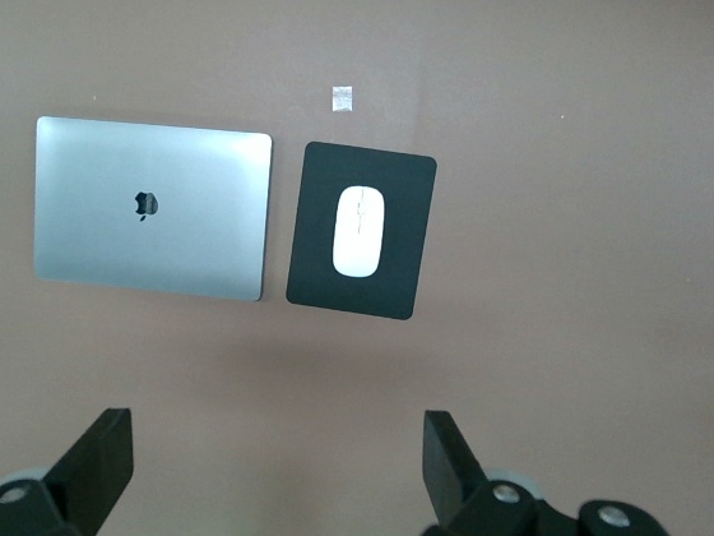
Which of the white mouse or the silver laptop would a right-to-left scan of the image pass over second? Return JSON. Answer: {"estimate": "the silver laptop"}
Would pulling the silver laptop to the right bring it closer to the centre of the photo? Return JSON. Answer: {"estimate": "yes"}
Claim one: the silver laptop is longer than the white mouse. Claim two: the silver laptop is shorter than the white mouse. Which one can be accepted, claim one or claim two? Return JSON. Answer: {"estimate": "claim one"}
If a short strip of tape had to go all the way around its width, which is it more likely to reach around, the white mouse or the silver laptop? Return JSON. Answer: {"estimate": "the white mouse"}
